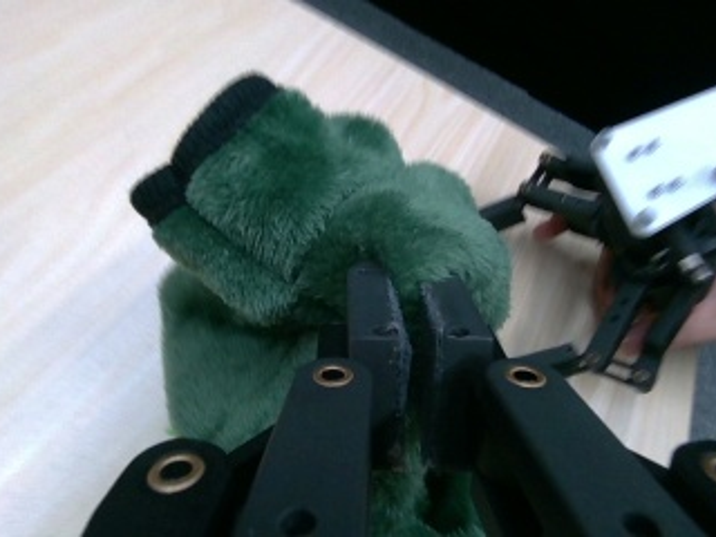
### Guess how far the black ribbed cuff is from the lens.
It's roughly 12.7 centimetres from the lens.

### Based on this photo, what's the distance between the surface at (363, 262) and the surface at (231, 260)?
My estimate is 3.8 centimetres.

